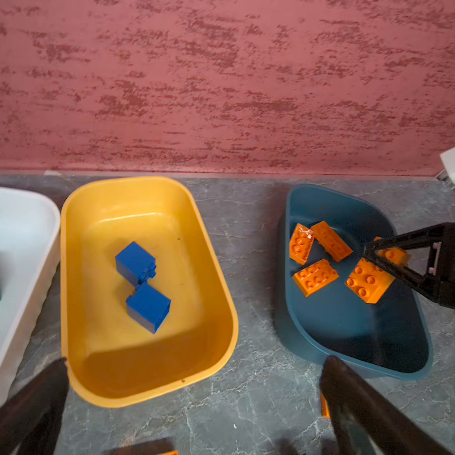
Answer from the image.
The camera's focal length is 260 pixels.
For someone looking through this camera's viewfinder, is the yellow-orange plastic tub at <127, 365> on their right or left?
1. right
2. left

2

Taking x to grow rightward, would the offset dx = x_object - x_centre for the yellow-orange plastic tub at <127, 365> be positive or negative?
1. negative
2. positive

1

